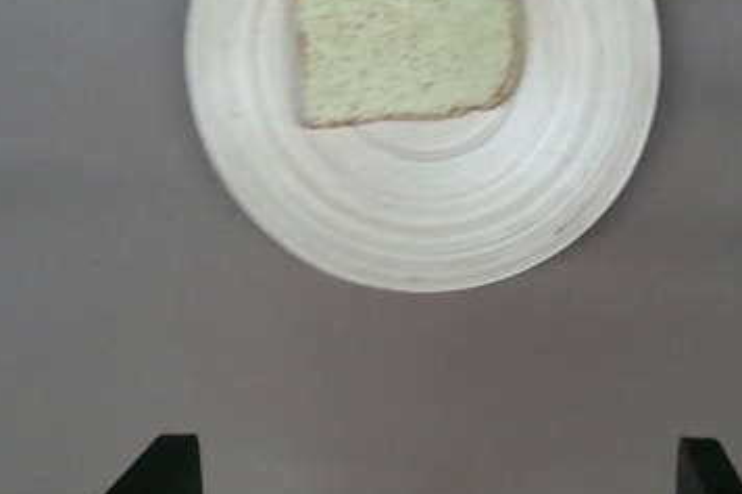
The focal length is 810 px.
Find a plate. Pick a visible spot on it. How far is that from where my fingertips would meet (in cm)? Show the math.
Where the fingertips would meet: at (439, 485), depth ≈ 16.4 cm
Plate: at (449, 203), depth ≈ 55.9 cm
Forward = object depth - fingertip depth = 55.9 - 16.4 = 39.5 cm
Right of the fingertips ≈ -1.8 cm
Down from the fingertips ≈ -4.6 cm
Total distance = √(forward² + right² + down²) = √(39.5² + (-1.8)² + (-4.6)²) = 39.8 cm
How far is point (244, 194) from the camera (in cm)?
55.1
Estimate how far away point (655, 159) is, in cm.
57.1
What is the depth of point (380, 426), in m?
0.612
